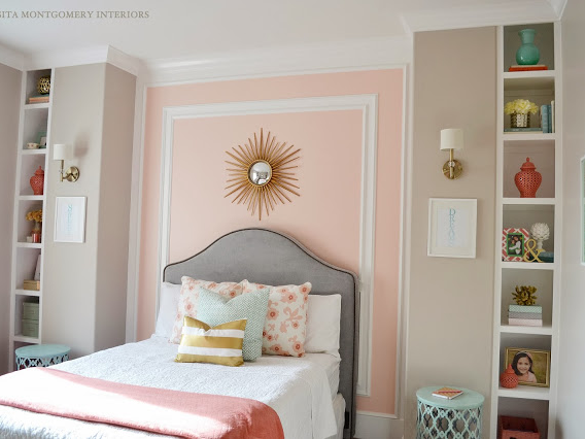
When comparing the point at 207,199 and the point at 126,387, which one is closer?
the point at 126,387

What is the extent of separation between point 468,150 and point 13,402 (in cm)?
269

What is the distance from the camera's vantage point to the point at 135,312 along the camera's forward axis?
4.09 metres

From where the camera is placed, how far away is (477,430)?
8.99 ft

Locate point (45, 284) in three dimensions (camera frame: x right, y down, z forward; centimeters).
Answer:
(-190, 50, 395)

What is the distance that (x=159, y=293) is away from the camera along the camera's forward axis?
401 cm

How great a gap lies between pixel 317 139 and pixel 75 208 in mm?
1903

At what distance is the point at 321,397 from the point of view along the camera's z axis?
9.15 ft

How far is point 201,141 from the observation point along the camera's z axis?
3.96m

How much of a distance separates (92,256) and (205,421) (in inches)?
87.6

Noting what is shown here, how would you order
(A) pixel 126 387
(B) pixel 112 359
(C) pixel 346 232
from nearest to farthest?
(A) pixel 126 387, (B) pixel 112 359, (C) pixel 346 232

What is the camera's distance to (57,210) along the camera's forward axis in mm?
3940

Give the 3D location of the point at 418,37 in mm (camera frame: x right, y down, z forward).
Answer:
(791, -1139, 3161)

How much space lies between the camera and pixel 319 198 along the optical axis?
3.61m

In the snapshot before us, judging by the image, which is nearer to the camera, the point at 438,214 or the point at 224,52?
the point at 438,214

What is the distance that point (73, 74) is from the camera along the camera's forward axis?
3943mm

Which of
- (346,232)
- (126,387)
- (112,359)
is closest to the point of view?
(126,387)

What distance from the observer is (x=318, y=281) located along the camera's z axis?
3454mm

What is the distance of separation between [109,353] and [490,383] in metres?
2.27

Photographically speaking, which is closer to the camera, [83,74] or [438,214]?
[438,214]

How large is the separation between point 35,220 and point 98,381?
6.98 feet

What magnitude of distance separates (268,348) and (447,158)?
1606 millimetres

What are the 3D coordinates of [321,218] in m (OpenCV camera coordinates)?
(0.21, 0.00, 3.60)
